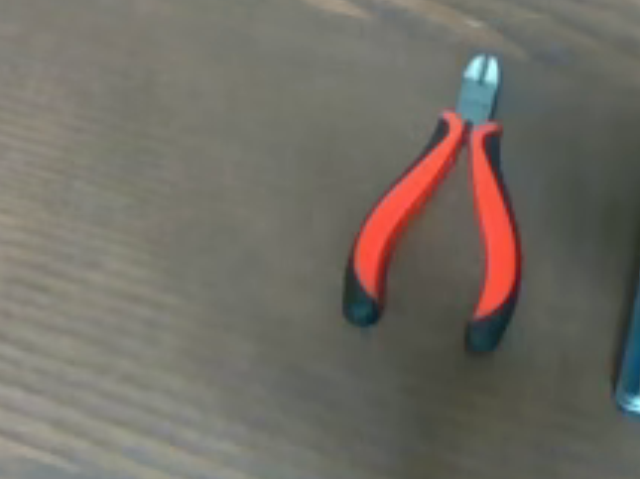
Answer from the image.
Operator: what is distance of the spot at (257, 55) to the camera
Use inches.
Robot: About 14.5 in.
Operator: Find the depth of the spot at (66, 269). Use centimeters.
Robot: About 34.5 cm.
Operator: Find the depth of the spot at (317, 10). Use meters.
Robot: About 0.374 m.
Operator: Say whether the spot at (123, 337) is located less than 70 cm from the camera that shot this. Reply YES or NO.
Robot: YES.
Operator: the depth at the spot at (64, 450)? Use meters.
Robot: About 0.322 m.
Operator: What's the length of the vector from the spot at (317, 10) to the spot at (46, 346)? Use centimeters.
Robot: About 15.1 cm.
